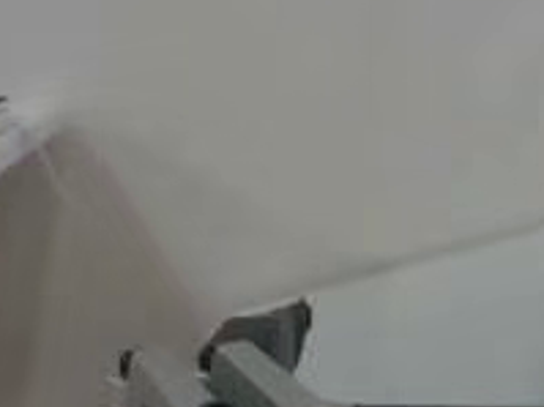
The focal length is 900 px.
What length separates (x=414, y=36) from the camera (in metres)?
0.679

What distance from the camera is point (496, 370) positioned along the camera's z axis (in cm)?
56.0

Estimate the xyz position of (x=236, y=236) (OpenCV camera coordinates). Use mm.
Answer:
(-25, 25, 766)

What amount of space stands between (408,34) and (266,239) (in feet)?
0.680

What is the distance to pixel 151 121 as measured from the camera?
74.4 centimetres

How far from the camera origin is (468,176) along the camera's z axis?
70.9 centimetres

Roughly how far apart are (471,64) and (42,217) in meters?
0.373

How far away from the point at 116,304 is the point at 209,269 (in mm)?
88

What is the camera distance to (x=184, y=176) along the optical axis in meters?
0.755

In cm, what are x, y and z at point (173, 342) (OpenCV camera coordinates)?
(-7.8, 11.5, 81.0)

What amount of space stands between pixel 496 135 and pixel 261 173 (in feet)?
0.627

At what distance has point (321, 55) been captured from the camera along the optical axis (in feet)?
2.290

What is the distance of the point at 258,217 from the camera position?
0.756 m

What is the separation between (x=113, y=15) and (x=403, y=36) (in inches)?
8.81

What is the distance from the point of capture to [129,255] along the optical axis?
0.790 metres

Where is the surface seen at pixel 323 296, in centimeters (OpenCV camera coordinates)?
(4.5, 7.3, 74.3)

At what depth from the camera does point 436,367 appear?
0.591 metres

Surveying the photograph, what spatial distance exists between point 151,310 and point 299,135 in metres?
0.202
